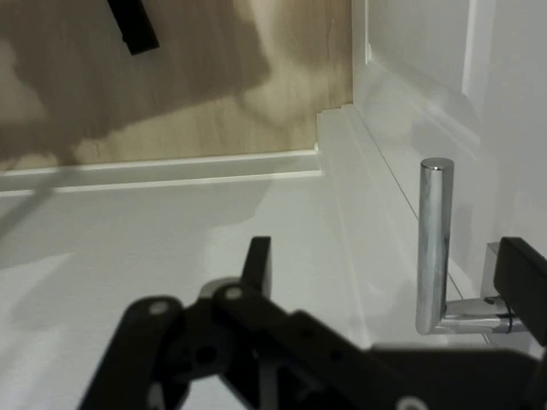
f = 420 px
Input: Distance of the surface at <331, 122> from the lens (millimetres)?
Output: Somewhere near 1105 millimetres.
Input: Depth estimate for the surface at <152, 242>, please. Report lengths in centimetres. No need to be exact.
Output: Its depth is about 87 centimetres.
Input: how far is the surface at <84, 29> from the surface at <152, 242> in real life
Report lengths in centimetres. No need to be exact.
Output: ~70 centimetres
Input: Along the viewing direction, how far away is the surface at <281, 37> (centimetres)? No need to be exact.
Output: Roughly 119 centimetres from the viewpoint.
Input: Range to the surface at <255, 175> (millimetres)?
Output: Estimated at 1155 millimetres.
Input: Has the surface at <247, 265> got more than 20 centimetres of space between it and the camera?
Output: no
